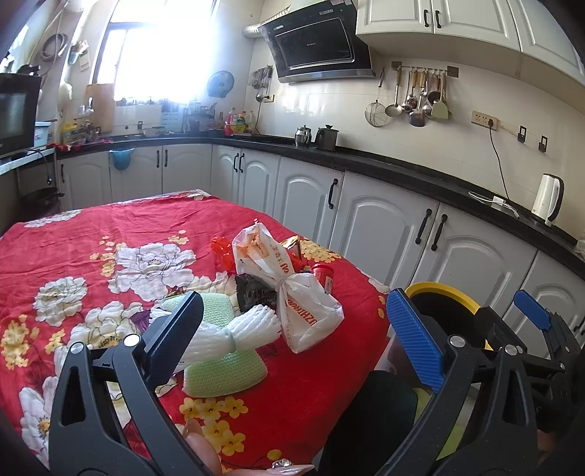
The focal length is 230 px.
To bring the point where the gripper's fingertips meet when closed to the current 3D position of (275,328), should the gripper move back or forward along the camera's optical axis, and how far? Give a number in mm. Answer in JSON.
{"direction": "forward", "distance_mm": 81}

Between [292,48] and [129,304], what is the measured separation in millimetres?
1872

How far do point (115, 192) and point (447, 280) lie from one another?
1904mm

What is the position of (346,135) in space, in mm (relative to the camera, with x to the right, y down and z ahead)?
(368, -664, 1408)

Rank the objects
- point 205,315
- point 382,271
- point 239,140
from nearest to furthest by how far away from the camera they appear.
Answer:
point 205,315, point 382,271, point 239,140

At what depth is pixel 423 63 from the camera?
874 millimetres

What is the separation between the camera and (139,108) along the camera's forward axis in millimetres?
1464

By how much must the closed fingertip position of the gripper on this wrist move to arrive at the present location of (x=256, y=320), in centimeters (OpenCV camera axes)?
(-3.4, 5.1, 7.5)

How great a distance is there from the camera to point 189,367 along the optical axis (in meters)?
0.16

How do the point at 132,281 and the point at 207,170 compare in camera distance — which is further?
the point at 207,170

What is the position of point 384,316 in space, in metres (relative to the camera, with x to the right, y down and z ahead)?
(0.150, 0.137, 0.328)

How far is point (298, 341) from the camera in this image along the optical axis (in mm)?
215

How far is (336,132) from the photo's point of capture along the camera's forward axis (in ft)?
4.52

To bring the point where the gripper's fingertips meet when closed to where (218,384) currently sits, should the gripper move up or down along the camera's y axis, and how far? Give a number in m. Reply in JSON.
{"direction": "down", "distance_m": 0.102}

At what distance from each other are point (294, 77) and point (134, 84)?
1.45 m

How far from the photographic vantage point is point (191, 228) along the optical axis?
0.47 meters

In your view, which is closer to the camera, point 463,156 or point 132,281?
point 132,281

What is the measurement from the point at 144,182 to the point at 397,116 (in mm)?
1741

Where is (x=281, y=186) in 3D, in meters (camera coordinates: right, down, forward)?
(-0.056, -0.239, 1.149)

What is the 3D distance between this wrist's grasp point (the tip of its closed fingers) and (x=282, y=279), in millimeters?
130

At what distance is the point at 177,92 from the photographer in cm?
163.7

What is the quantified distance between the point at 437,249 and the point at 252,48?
264.5 cm

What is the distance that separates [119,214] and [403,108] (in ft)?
4.69

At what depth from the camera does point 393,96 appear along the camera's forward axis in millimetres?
1089

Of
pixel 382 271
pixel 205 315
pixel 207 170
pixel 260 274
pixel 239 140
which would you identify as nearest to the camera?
pixel 205 315

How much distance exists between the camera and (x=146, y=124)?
5.149 feet

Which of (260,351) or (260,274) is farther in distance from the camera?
(260,274)
